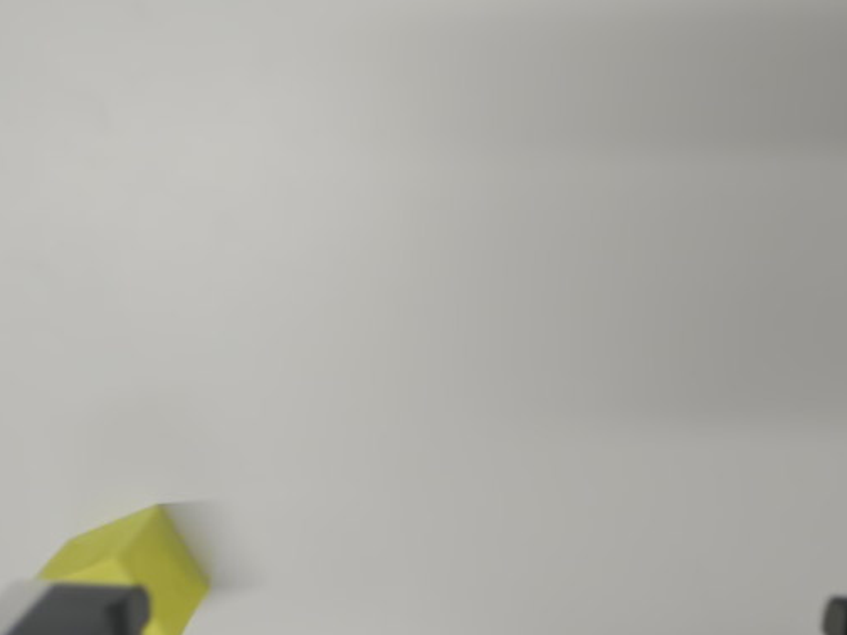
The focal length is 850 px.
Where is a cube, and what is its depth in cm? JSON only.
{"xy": [131, 570], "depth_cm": 39.5}
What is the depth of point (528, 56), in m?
0.36
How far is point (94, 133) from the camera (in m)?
0.37
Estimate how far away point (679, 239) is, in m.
0.39
